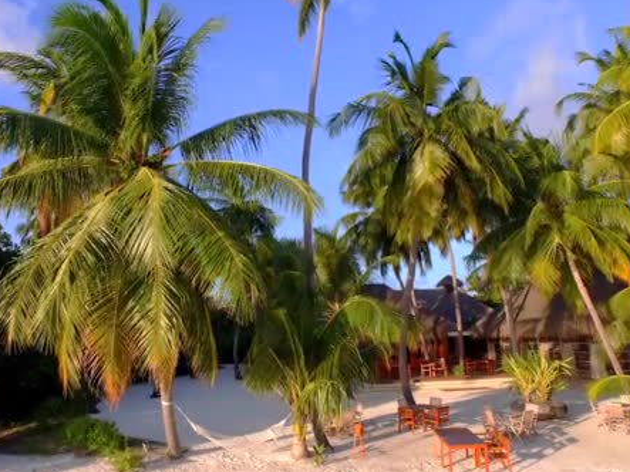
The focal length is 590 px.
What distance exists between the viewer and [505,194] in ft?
46.2

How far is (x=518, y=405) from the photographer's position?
1396 centimetres

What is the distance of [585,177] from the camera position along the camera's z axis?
16026 millimetres

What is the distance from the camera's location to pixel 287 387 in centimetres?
1018

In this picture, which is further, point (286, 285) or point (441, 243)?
point (441, 243)

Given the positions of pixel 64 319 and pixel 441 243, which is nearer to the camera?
pixel 64 319

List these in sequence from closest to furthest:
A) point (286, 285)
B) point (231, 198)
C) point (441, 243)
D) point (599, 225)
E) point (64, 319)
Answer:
point (64, 319) < point (231, 198) < point (286, 285) < point (599, 225) < point (441, 243)

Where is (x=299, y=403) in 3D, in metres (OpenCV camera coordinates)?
(-0.26, 2.71, 9.63)

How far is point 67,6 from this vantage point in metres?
8.65

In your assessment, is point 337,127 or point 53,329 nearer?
point 53,329

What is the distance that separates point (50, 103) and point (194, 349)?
7.00 meters

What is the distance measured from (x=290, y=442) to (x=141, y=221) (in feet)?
17.5

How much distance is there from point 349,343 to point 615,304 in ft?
35.3

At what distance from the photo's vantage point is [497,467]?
31.5ft

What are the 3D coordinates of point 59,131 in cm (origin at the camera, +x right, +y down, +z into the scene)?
(-391, -160, 883)

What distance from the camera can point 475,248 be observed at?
17492 mm

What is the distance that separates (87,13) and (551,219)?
11396 mm

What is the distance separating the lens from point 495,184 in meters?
14.1

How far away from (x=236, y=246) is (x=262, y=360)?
7.46 feet

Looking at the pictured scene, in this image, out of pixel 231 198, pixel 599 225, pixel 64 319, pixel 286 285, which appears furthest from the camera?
pixel 599 225

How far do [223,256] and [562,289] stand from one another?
495 inches

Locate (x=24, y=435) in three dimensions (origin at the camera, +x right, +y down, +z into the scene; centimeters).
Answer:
(-642, 442, 1276)

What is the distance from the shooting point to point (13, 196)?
344 inches
